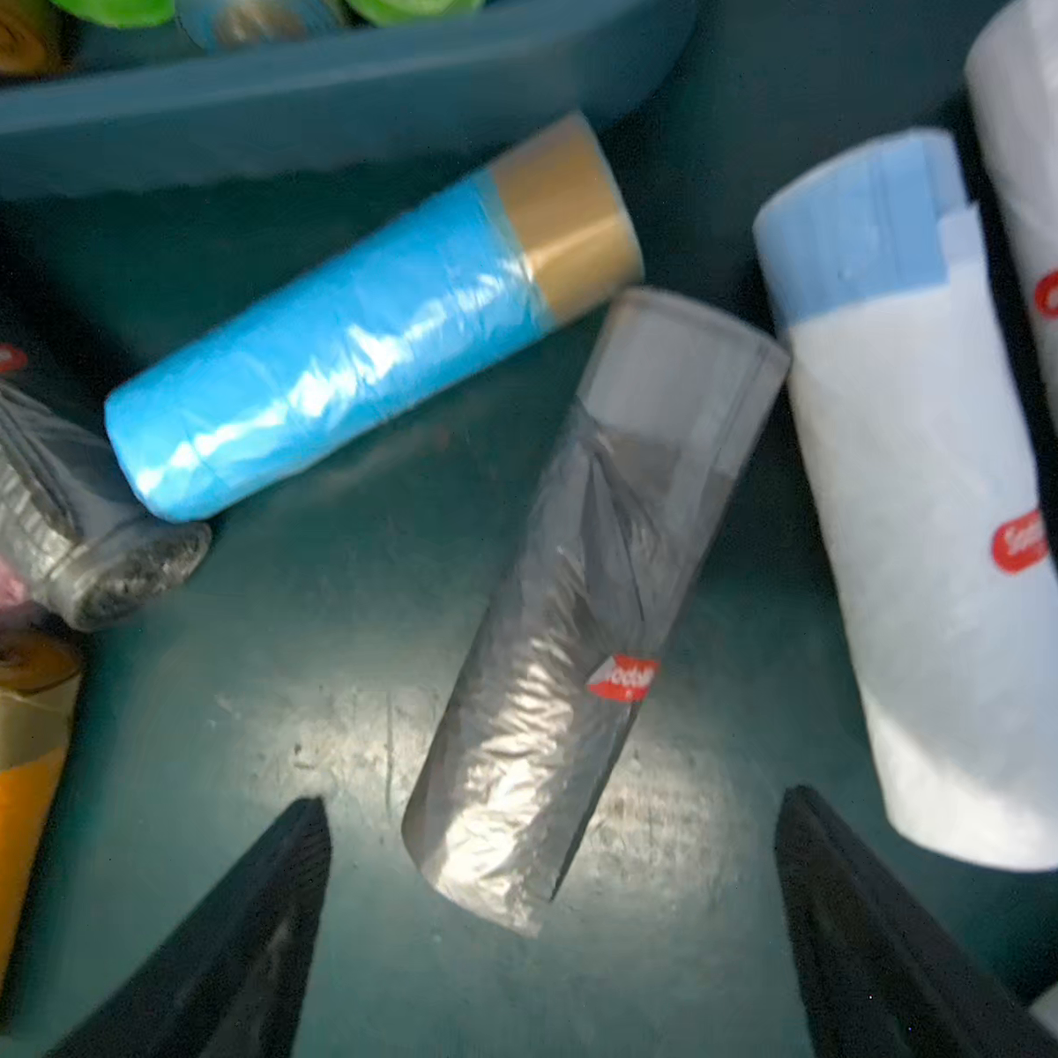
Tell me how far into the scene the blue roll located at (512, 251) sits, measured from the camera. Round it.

Measured from the camera, the blue roll located at (512, 251) is 0.15 m away.

